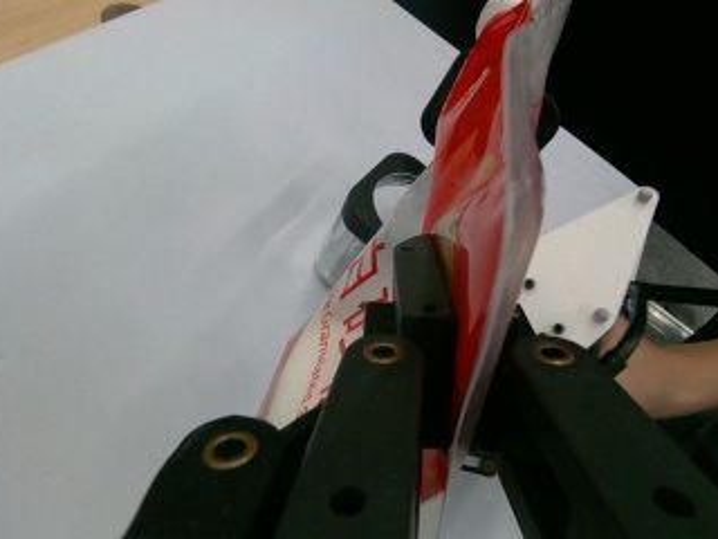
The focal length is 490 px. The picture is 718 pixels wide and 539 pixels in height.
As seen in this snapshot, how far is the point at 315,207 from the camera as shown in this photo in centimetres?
38.0

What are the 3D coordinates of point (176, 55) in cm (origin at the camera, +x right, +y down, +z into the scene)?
(-14.9, -17.5, 40.5)

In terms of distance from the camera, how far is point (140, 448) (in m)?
0.264

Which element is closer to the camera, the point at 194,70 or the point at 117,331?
the point at 117,331

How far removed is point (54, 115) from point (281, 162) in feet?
0.508

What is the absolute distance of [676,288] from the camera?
1.393 meters

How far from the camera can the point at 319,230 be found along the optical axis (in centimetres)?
37.2

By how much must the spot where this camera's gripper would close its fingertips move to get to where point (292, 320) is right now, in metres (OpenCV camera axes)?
(-0.060, 0.032, 0.218)

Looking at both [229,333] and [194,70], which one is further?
[194,70]

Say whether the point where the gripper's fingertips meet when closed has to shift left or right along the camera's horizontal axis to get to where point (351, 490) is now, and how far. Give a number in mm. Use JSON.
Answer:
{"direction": "left", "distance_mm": 17}

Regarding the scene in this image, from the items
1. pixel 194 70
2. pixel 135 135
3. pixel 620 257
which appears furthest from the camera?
pixel 194 70

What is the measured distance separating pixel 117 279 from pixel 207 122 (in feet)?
0.483

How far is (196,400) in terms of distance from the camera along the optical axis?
0.935ft

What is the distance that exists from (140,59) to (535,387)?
42.1 centimetres

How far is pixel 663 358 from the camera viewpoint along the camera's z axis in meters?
0.285

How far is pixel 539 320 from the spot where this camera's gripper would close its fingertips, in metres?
0.095

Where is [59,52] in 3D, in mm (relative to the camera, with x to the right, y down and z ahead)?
(-219, -159, 369)

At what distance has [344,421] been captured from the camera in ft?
0.200

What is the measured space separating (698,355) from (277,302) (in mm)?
272

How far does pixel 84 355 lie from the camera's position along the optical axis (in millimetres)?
277

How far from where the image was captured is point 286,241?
357 mm

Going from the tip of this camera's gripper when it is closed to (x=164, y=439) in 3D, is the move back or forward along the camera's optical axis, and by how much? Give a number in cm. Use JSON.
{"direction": "forward", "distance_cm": 16.0}

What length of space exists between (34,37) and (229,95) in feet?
0.490

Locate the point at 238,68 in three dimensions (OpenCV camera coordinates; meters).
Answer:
(-0.102, -0.172, 0.423)

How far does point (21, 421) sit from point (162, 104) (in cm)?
23.8

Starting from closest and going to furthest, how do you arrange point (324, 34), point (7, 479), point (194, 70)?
point (7, 479)
point (194, 70)
point (324, 34)
